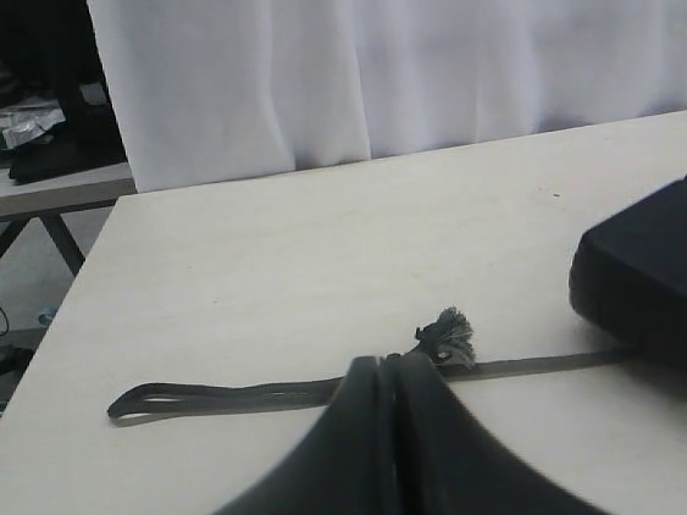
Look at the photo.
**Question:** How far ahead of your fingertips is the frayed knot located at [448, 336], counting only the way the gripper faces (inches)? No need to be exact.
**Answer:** Approx. 10 inches.

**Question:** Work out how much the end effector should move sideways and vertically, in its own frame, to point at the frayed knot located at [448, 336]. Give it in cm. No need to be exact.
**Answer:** 4 centimetres right / 11 centimetres down.

